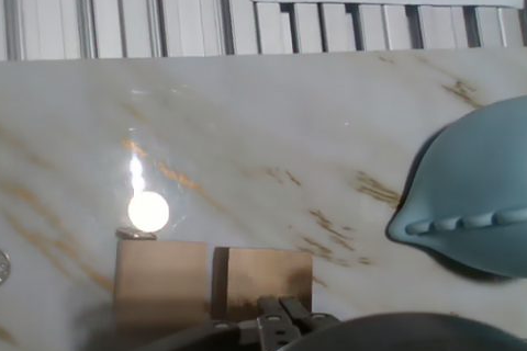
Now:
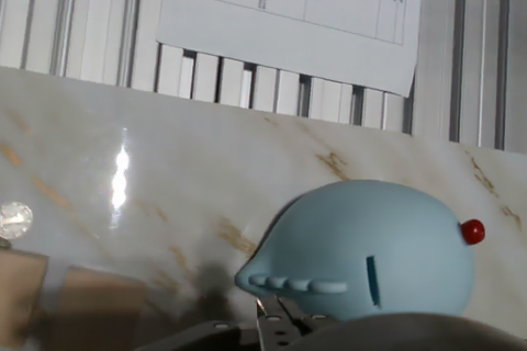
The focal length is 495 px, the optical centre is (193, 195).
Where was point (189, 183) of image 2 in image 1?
[315, 142]
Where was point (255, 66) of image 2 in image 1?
[356, 6]
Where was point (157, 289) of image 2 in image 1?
hidden
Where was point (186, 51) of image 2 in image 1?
[281, 4]
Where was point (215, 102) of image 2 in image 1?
[324, 51]
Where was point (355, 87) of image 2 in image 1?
[465, 8]
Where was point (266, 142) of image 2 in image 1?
[386, 83]
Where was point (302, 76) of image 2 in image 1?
[408, 7]
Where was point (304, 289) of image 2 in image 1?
[487, 223]
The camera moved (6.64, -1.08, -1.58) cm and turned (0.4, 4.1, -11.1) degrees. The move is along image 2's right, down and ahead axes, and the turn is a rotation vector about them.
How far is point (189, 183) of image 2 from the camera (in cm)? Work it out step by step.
Same point in image 1: (315, 142)
Lens distortion: small
With the camera's turn undone = (315, 142) rotated by (-0.4, -4.1, 11.1) degrees = (286, 167)
Disparity in x = 286 - 189 = 97 px
Pixels from centre = 286 - 193 = 93 px
Depth = (focal length * move right - pixels from centre * move ahead) / disparity = (495 * 6.64 - 93 * (-1.58)) / 97 = (3286.8 - (-146.94)) / 97 = 3433.74 / 97 = 35.4 cm
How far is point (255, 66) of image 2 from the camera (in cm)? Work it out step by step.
Same point in image 1: (356, 6)
Lens distortion: small
With the camera's turn undone = (356, 6) rotated by (-0.4, -4.1, 11.1) degrees = (349, 45)
Disparity in x = 349 - 255 = 94 px
Pixels from centre = 349 - 193 = 156 px
Depth = (focal length * move right - pixels from centre * move ahead) / disparity = (495 * 6.64 - 156 * (-1.58)) / 94 = (3286.8 - (-246.48)) / 94 = 3533.28 / 94 = 37.6 cm
